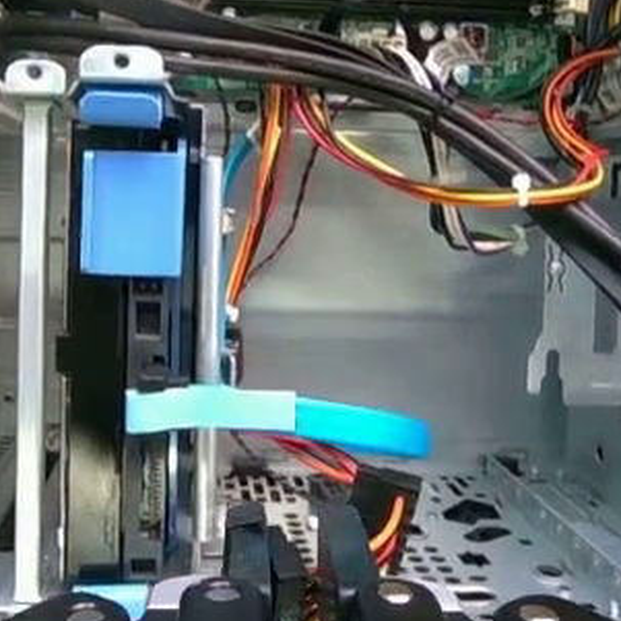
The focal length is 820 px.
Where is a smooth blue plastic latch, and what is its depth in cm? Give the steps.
Pixel: (133, 188)
Opposite edges: (134, 151), (134, 275)
Apparent size = 275 − 151 = 124 px
True size ≈ 2.6 cm
Distance from the camera = focal length × true size / apparent size = 820 × 2.6 / 124 = 17.2 cm
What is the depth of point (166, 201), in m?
0.172
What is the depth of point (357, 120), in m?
0.330
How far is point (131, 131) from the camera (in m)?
0.176
